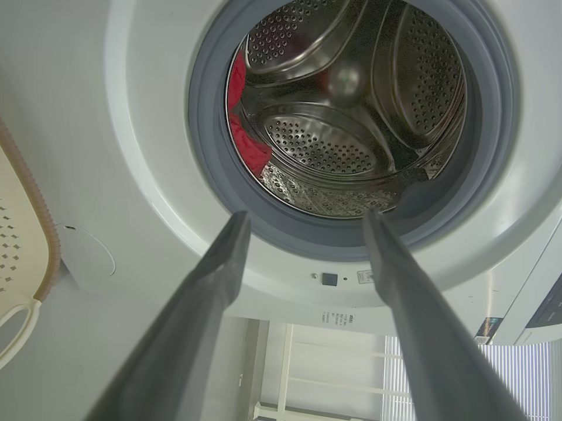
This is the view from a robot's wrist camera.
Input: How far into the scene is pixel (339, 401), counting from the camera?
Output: Roughly 207.0 centimeters
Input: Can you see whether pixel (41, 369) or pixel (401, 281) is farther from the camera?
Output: Pixel (41, 369)
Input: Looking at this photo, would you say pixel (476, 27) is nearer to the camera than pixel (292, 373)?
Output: Yep
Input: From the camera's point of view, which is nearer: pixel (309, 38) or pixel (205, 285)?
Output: Pixel (205, 285)
